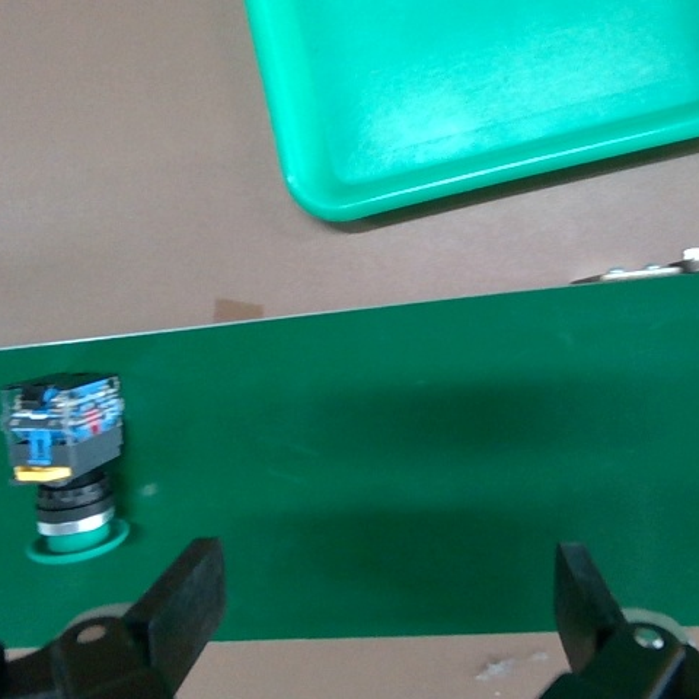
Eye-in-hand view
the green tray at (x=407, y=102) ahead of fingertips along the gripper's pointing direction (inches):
6.1
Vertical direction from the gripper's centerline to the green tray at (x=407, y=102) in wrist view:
up
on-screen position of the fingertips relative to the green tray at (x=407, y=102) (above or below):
below
